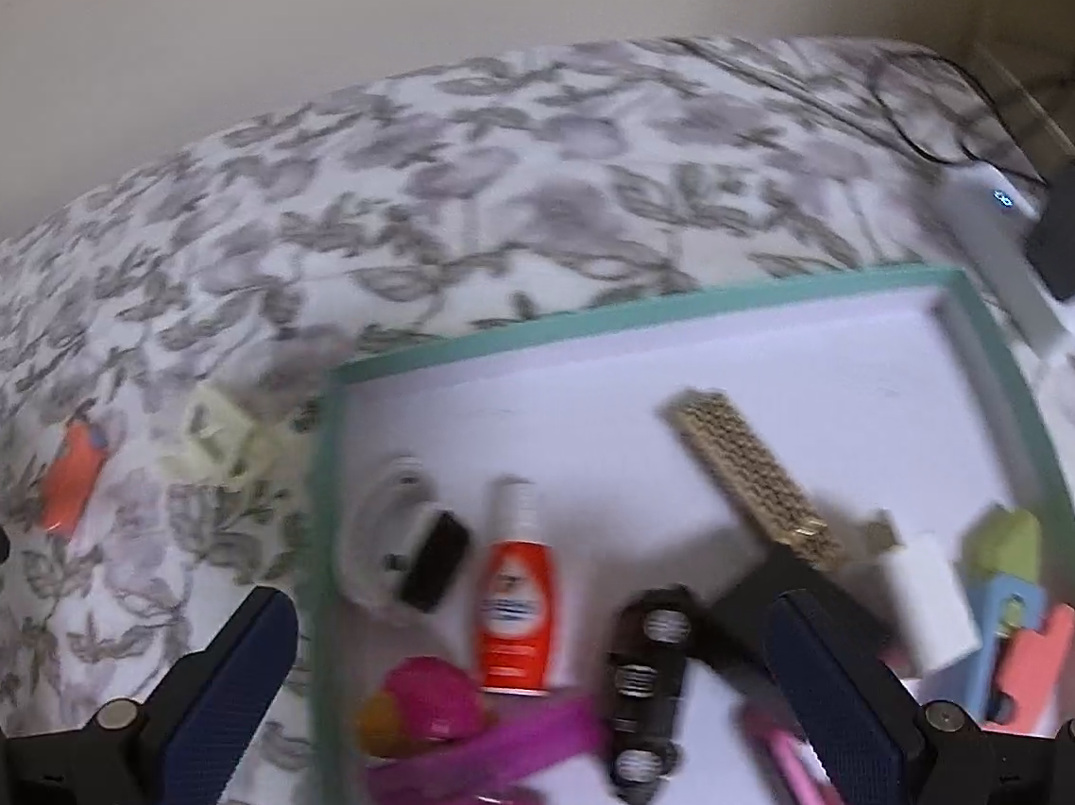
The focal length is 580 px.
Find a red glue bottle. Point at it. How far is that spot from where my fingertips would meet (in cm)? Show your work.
Where the fingertips would meet: pixel (530, 584), depth ≈ 12.9 cm
Red glue bottle: pixel (517, 600), depth ≈ 19.0 cm
Forward = object depth - fingertip depth = 19.0 - 12.9 = 6.1 cm
Right of the fingertips ≈ -0.4 cm
Down from the fingertips ≈ 2.3 cm
Distance = √(forward² + right² + down²) = √(6.1² + (-0.4)² + 2.3²) = 6.5 cm
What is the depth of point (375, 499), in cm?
22.5
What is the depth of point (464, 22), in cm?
39.6
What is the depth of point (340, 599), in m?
0.221
